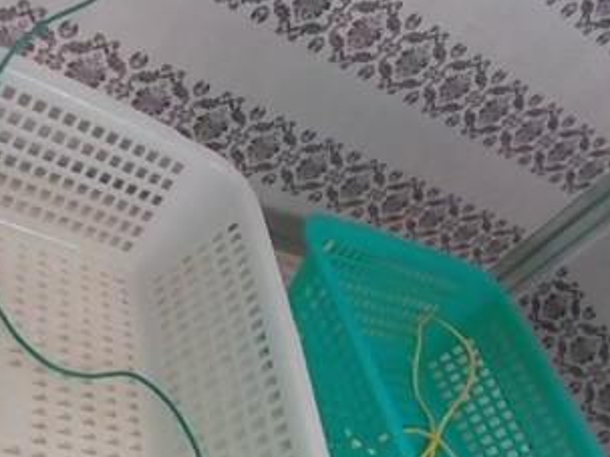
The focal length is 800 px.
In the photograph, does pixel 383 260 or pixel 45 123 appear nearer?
pixel 45 123

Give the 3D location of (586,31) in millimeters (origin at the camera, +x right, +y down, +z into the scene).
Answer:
(243, -171, 717)

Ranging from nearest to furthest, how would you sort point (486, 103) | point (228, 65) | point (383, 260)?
point (228, 65), point (383, 260), point (486, 103)

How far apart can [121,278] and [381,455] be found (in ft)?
0.70

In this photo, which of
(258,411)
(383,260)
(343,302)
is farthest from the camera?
(383,260)

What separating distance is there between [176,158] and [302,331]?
154mm

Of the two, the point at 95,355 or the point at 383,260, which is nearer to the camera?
the point at 95,355

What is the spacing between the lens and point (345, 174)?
75.8cm

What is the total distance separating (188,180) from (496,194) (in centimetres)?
42.1

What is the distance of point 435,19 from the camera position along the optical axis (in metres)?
0.65

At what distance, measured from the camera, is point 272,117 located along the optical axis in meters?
0.67

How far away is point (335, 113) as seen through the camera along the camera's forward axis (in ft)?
2.29

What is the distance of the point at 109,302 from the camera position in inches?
20.88

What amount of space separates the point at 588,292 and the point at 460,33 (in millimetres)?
376

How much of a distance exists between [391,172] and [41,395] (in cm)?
43.5

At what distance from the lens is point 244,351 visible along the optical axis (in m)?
0.47

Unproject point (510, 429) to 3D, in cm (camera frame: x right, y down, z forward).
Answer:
(17.4, 17.2, 69.1)

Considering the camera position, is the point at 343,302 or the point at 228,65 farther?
the point at 228,65

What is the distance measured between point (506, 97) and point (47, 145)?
0.44 meters

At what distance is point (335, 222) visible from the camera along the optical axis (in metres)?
0.61

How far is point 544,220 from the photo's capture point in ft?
3.03

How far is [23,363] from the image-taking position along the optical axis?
17.56 inches

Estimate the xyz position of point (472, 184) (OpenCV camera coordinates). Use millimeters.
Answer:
(169, -45, 830)
